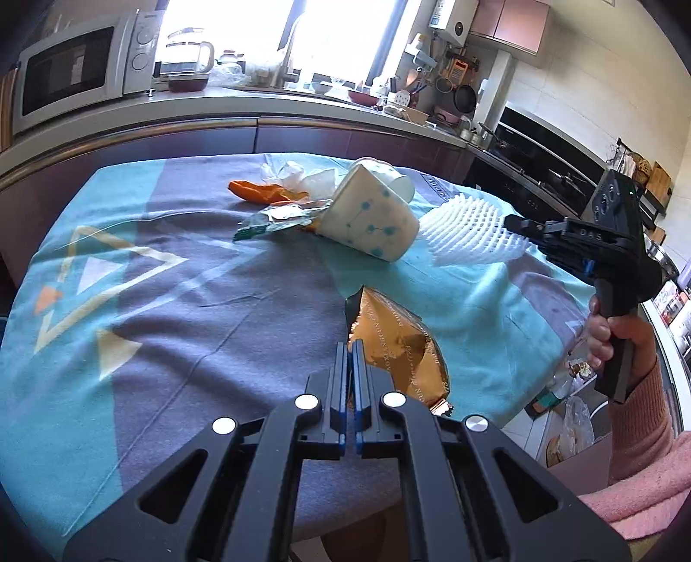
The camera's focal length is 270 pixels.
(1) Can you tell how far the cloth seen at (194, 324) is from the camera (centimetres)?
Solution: about 14.7 centimetres
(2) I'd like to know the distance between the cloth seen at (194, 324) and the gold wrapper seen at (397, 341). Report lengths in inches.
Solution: about 4.9 inches
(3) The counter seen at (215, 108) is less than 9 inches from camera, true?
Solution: no
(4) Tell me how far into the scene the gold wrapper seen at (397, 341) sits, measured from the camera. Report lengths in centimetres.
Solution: about 13.1 centimetres
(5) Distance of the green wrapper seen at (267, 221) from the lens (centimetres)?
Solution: about 19.3 centimetres
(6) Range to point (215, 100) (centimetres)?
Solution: about 42.5 centimetres
